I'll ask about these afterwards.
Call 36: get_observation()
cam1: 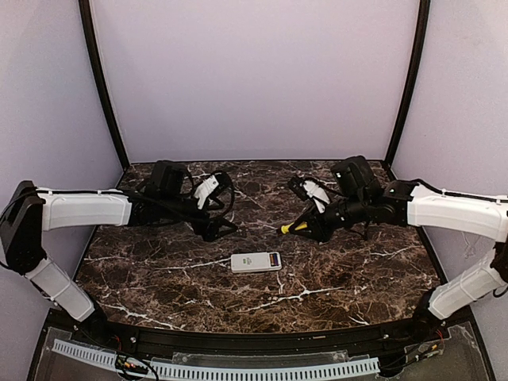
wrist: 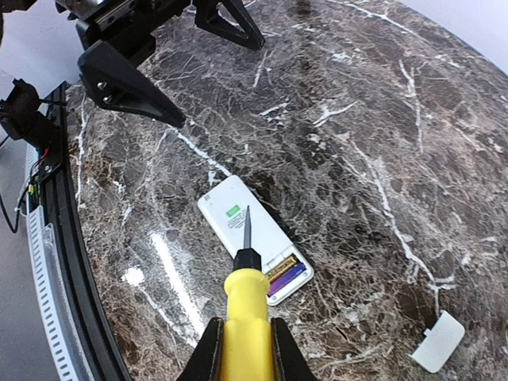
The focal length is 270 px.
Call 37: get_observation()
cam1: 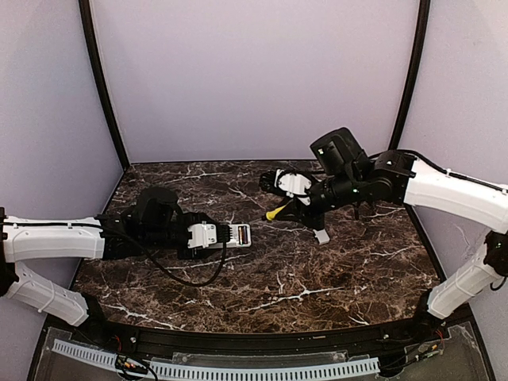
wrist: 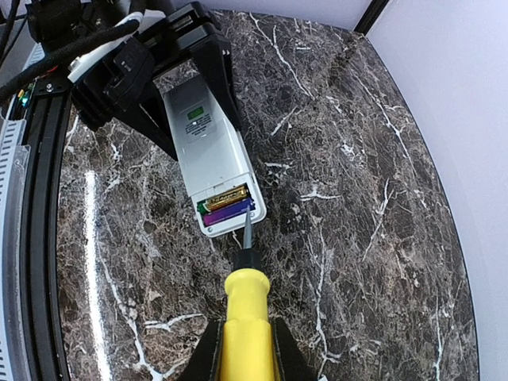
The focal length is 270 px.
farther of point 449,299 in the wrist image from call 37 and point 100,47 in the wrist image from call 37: Point 449,299 in the wrist image from call 37
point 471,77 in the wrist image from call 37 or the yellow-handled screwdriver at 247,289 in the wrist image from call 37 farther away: Point 471,77 in the wrist image from call 37
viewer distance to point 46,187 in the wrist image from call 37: 31 cm
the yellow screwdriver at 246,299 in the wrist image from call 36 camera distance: 9 cm
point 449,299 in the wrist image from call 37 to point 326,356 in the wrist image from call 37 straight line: 29 cm
